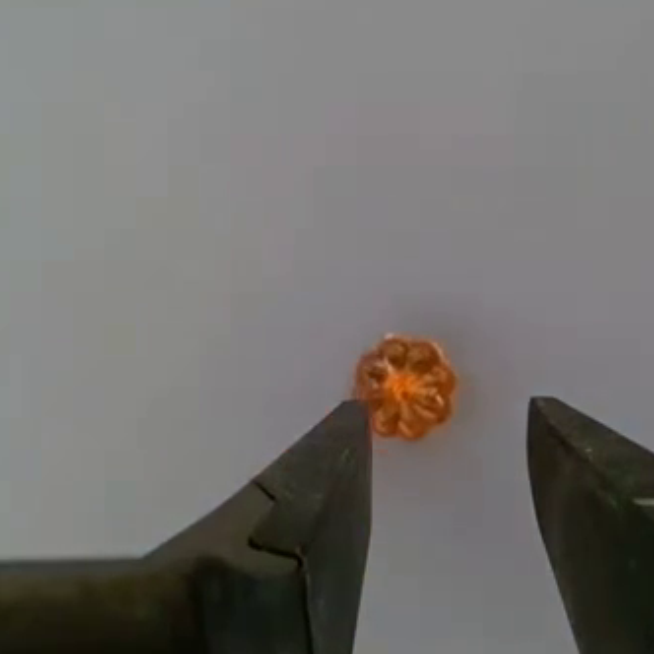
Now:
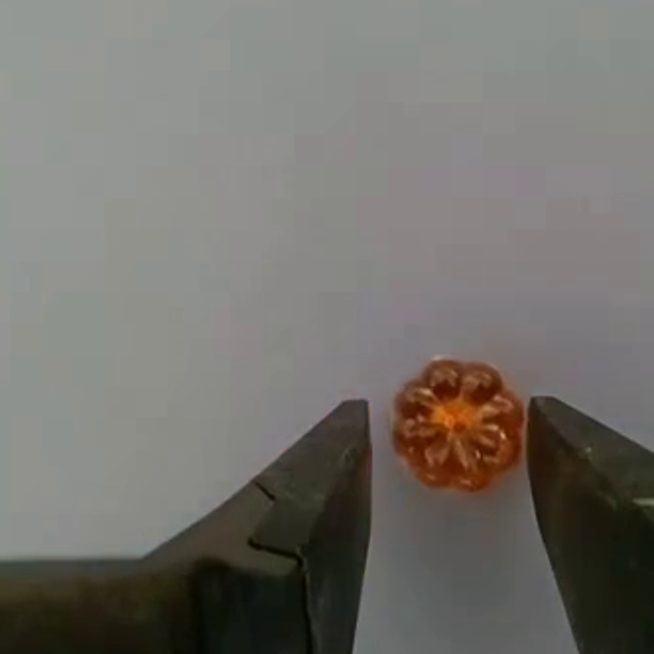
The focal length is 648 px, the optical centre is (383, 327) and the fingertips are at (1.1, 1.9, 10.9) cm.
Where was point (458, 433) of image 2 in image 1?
[404, 396]
